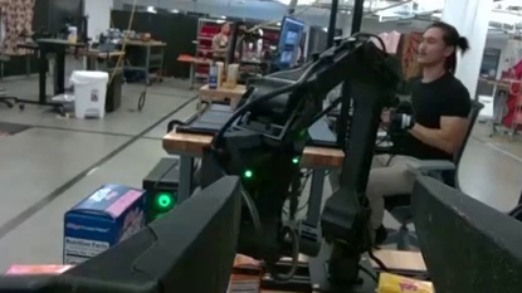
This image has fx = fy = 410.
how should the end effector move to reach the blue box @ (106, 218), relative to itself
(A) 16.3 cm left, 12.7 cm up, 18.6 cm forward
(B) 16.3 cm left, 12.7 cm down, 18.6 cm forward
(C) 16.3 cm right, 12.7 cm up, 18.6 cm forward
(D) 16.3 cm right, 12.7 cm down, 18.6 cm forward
B
